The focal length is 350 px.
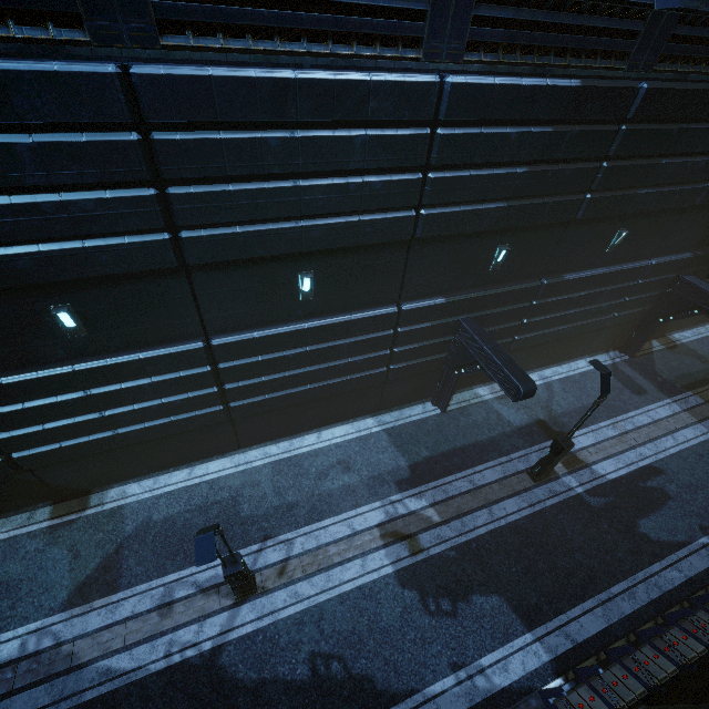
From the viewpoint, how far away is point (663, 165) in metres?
11.4

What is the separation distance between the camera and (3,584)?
1047 centimetres

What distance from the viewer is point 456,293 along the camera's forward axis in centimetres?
1243

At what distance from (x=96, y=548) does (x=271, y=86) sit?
13.8 m

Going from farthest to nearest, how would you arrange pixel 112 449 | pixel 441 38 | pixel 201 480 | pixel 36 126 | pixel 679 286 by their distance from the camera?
pixel 679 286 > pixel 201 480 > pixel 112 449 > pixel 441 38 > pixel 36 126

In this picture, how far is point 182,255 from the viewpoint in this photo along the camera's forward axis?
331 inches

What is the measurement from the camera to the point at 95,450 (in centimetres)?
1105

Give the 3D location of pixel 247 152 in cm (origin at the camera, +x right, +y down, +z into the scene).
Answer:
(-213, -403, 707)

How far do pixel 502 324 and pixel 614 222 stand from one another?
514cm

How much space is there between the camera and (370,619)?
1043cm

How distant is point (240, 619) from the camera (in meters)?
10.2

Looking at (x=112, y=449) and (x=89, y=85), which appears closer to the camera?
(x=89, y=85)

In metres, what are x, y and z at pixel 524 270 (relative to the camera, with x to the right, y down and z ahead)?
(6.16, -3.03, 12.84)

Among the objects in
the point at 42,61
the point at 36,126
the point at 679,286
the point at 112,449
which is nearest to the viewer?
the point at 42,61

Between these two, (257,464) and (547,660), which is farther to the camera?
(257,464)

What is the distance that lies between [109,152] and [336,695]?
13394 mm

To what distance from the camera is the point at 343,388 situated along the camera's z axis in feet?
44.0

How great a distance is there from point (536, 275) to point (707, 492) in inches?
437

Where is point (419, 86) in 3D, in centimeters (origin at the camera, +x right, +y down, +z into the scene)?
(135, -557, 738)

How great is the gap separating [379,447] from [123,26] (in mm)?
13565

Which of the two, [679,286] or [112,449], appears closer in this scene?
[112,449]

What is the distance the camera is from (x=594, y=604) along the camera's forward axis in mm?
11078

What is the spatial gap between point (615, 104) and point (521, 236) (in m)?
3.81
